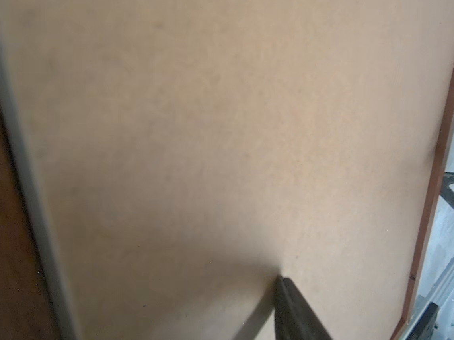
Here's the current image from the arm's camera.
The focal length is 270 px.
Image vertical correction to aim the gripper at the brown board at (229, 28): Up.
end effector lateral offset to the brown board at (229, 28): Right: 4 millimetres.
camera depth of the brown board at (229, 28): 58 millimetres.
